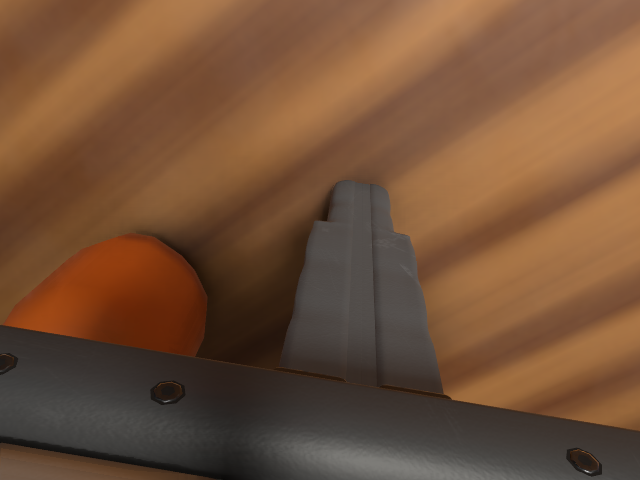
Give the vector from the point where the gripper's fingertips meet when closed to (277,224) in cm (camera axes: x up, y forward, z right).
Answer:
(-0.5, 0.6, -3.3)

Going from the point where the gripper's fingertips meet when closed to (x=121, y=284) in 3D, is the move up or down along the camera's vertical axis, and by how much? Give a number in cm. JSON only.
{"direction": "down", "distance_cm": 2.6}

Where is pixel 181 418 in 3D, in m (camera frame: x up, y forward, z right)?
(-0.024, 0.068, -0.018)

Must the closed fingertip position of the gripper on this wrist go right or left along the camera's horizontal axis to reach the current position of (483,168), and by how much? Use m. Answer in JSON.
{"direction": "right", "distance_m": 0.048}

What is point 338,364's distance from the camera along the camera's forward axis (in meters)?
0.098

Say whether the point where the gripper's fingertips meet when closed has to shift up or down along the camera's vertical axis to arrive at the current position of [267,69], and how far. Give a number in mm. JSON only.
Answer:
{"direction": "up", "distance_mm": 50}

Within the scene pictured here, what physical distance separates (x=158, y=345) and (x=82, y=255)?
0.158 ft

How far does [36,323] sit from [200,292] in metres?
0.064

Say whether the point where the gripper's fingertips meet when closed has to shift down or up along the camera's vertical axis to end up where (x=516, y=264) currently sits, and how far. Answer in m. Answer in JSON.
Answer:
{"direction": "down", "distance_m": 0.022}

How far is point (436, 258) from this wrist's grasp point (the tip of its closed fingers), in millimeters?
39

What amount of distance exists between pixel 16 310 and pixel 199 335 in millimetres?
63

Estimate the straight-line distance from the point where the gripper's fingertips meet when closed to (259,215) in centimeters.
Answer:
4.0

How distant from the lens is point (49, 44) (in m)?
0.190

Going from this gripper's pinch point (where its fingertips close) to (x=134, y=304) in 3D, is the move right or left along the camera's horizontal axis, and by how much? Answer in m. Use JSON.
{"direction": "left", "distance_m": 0.075}

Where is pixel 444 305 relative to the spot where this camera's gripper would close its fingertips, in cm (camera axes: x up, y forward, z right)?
(-4.0, 1.6, 3.9)

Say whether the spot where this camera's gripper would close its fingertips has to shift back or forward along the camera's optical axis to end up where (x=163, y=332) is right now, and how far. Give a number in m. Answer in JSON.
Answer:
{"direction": "back", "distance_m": 0.038}

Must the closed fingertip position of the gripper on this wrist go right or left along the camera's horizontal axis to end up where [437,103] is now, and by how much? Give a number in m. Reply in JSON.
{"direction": "right", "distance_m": 0.028}

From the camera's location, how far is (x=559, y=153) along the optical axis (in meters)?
0.192

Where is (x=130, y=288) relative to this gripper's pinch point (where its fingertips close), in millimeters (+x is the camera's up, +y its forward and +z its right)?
(-28, -38, -78)

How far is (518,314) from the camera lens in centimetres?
22.2
